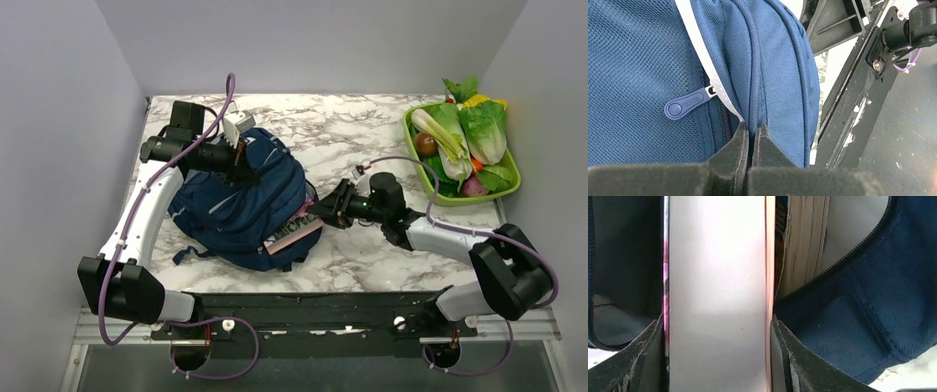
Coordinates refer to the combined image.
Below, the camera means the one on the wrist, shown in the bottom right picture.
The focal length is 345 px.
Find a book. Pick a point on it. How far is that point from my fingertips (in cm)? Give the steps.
Where the fingertips would meet: pixel (720, 327), depth: about 14.9 cm
Book: pixel (715, 201), depth: about 13.3 cm
Ahead = object depth - fingertip depth = 13.3 - 14.9 = -1.6 cm
Right of the fingertips: about -0.1 cm
Down from the fingertips: about -5.1 cm
Distance = sqrt(ahead^2 + right^2 + down^2) = sqrt((-1.6)^2 + (-0.1)^2 + (-5.1)^2) = 5.3 cm
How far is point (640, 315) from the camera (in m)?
0.279
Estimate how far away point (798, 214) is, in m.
0.229
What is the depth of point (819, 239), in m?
0.241
